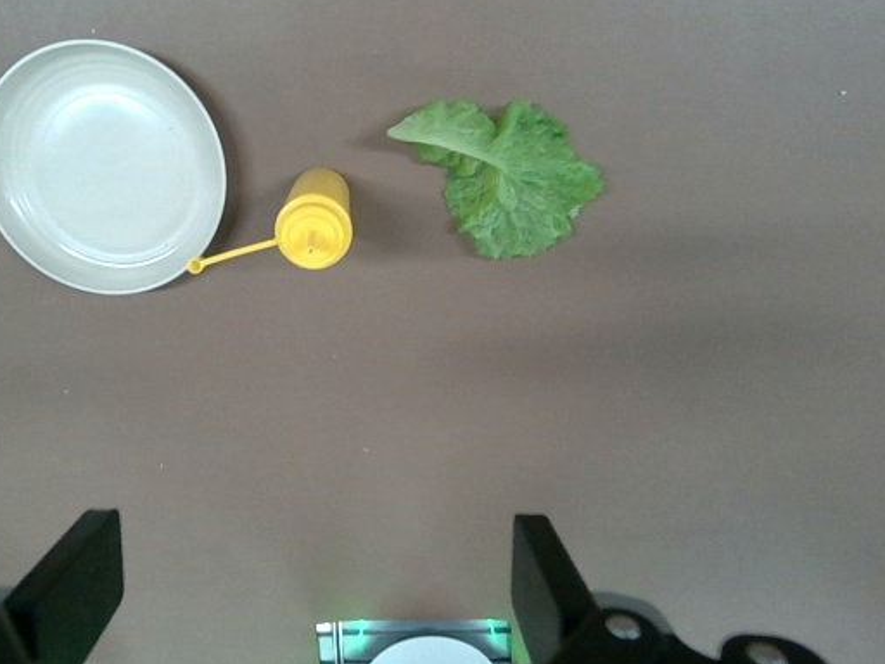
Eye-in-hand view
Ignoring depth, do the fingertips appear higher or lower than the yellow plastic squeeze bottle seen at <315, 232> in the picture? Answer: lower
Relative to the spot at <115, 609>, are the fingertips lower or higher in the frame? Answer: higher
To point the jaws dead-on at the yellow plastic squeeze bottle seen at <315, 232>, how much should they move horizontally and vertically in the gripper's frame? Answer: left: 1.8 centimetres, then up: 6.4 centimetres
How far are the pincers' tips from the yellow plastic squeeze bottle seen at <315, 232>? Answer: 25.9 centimetres
